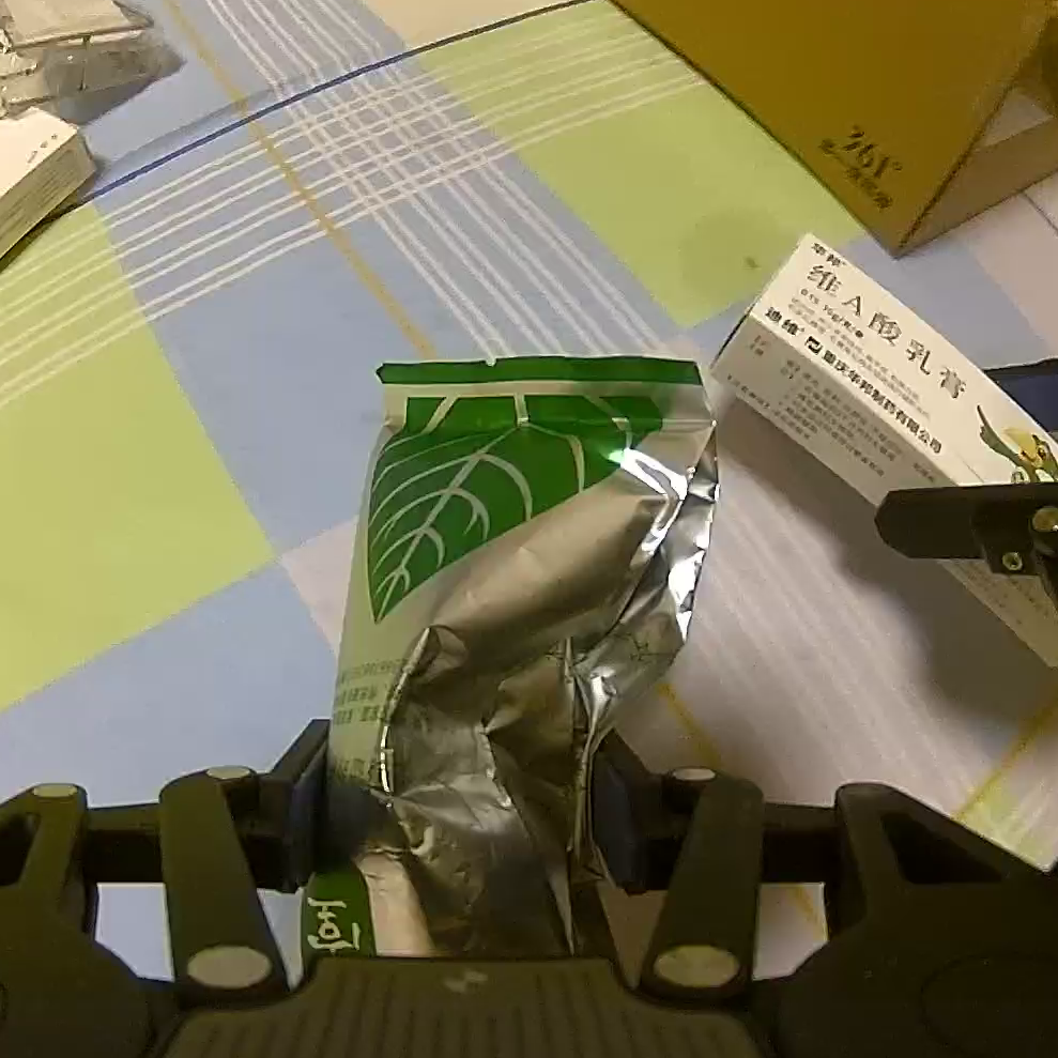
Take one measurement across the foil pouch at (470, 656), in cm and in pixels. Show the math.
Physical span: about 5.3 cm
Edge pixels: (343, 638), (654, 683)
Span in the image = sqrt((654 - 343)^2 + (683 - 638)^2) = 314 px
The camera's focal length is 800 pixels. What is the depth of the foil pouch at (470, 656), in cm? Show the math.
Distance = focal length * physical span / span in the image = 800 * 5.3 / 314 = 13.5 cm
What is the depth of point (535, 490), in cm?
13.3
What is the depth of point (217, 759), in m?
0.20
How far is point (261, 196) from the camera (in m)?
0.26
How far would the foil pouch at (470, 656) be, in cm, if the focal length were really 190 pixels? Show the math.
Distance = focal length * physical span / span in the image = 190 * 5.3 / 314 = 3.2 cm
